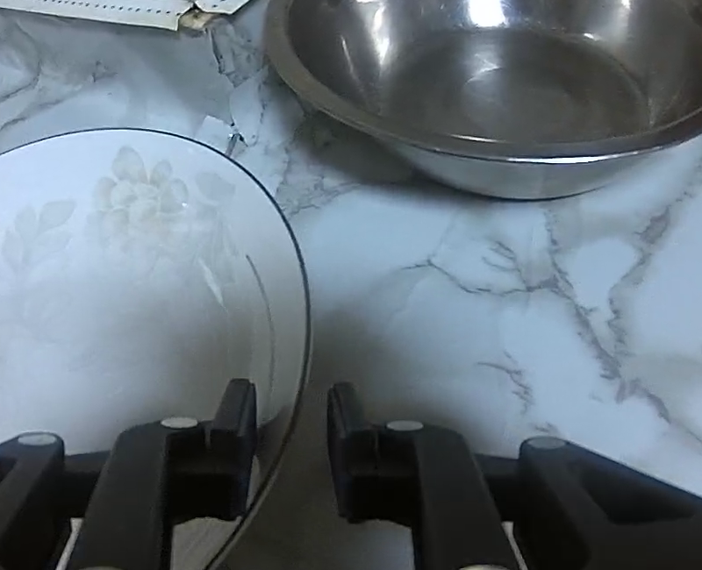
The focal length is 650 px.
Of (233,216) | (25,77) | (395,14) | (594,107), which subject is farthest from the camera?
(25,77)

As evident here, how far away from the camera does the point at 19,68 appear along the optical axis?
35.3 centimetres

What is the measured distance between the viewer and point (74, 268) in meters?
0.207

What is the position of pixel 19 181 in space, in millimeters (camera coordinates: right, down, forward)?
(-119, -37, 212)

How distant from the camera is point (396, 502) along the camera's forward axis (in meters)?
0.099

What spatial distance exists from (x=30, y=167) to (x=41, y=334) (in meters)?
0.062

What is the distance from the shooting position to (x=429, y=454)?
93 millimetres

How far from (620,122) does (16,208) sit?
9.36 inches

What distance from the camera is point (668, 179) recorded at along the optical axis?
229 millimetres

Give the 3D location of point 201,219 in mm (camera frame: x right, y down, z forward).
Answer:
(-45, -20, 195)

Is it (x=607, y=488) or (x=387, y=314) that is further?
(x=387, y=314)

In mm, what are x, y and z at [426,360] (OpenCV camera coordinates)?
(23, 23, 201)

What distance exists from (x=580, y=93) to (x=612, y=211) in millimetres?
67

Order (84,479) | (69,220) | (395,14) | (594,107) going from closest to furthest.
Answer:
(84,479), (69,220), (594,107), (395,14)

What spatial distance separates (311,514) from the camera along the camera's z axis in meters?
0.176

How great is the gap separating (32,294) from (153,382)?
0.200 feet

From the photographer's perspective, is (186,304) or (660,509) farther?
(186,304)

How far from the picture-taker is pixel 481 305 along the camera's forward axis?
0.210m

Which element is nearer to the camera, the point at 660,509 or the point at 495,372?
the point at 660,509

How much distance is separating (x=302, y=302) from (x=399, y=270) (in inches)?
2.64

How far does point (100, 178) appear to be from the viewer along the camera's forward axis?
210 millimetres

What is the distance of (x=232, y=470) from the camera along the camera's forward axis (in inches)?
3.93

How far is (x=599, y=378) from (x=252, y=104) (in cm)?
18.4
